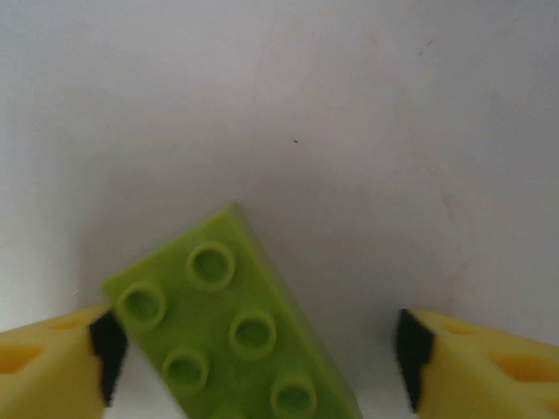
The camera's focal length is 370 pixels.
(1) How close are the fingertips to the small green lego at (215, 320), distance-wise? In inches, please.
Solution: 0.9 inches
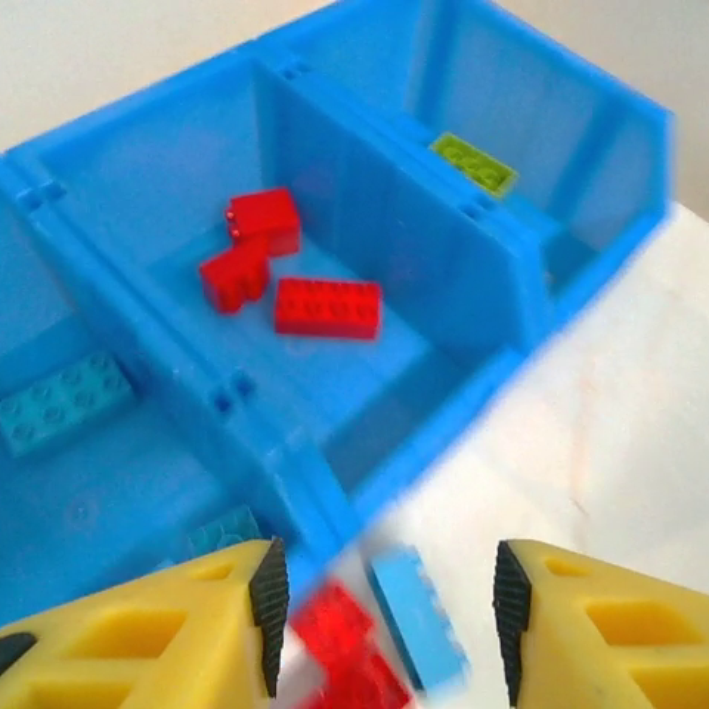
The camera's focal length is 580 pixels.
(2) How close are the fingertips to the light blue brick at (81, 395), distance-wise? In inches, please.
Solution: 10.6 inches
